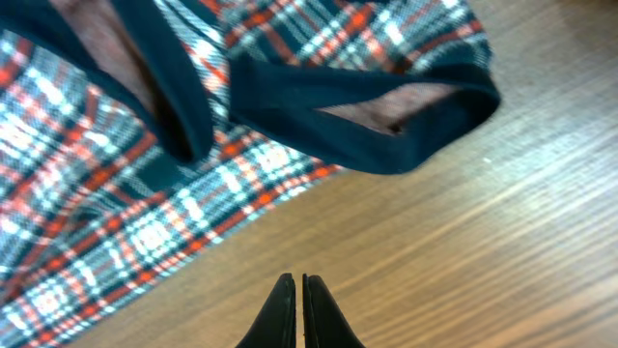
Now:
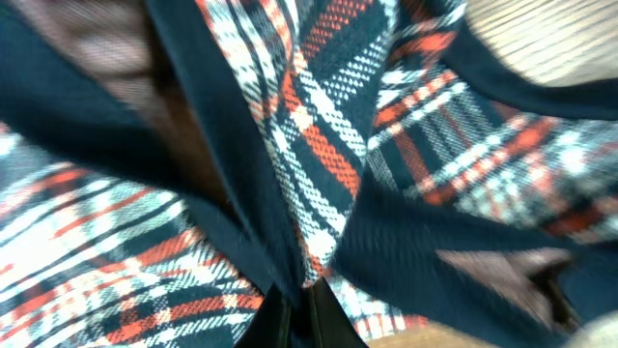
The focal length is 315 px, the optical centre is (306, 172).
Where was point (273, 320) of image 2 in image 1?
on the gripper
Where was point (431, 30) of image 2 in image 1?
out of view
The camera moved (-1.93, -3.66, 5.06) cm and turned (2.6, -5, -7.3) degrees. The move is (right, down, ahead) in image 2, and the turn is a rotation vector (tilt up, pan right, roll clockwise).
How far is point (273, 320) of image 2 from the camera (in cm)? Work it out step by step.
Same point in image 1: it moves with the camera, so can't triangulate
Depth by eye ≈ 6.4 cm
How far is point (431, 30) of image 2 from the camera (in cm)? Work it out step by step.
Same point in image 1: out of view, so can't triangulate
Depth by eye ≈ 10.8 cm
